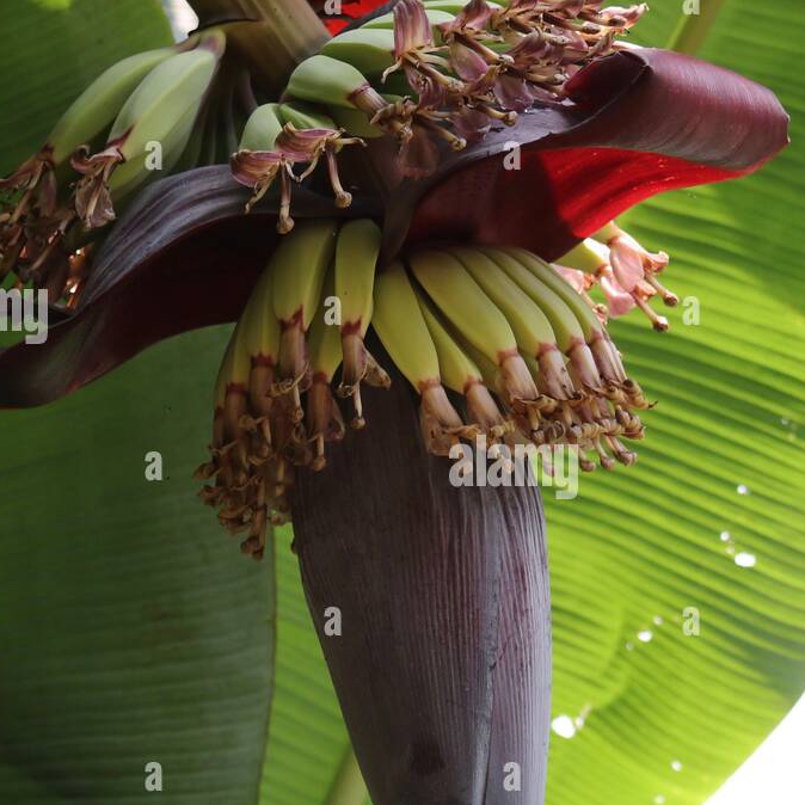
approx. length of the banana fruit cluster near (432,338): 13.6 centimeters
estimated depth of the banana fruit cluster near (432,338): 77.7 centimeters
